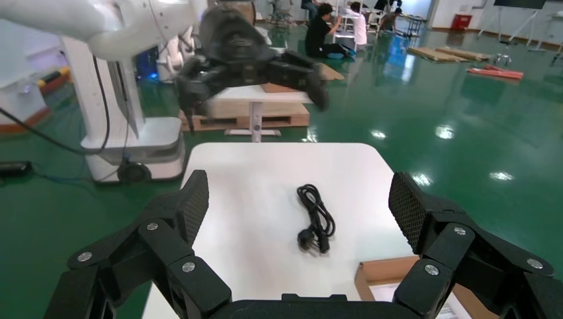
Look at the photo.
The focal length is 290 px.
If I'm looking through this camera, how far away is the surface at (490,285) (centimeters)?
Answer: 9.5
